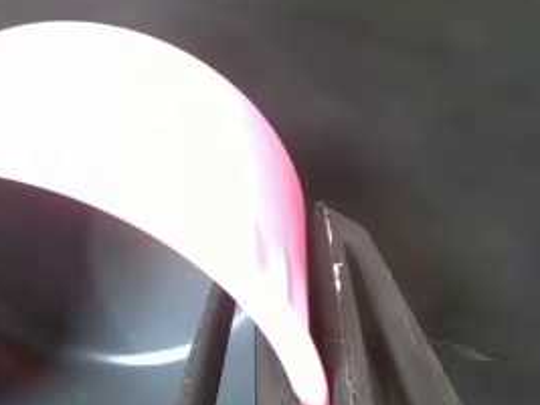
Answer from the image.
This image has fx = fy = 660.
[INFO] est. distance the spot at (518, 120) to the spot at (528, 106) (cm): 0.4
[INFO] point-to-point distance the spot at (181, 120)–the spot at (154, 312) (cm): 5.5
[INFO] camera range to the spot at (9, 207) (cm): 11.1
